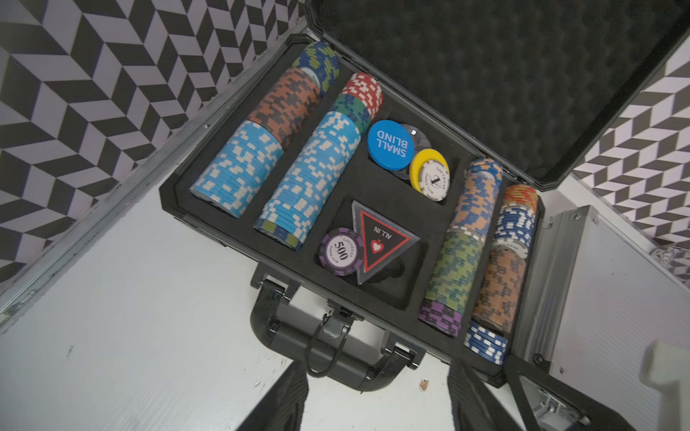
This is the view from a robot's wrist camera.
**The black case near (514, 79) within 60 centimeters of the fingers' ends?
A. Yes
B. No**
A.

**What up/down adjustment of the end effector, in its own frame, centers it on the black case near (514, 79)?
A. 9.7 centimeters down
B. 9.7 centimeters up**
B.

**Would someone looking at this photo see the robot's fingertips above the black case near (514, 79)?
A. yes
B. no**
B.

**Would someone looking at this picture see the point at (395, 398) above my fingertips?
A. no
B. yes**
A.

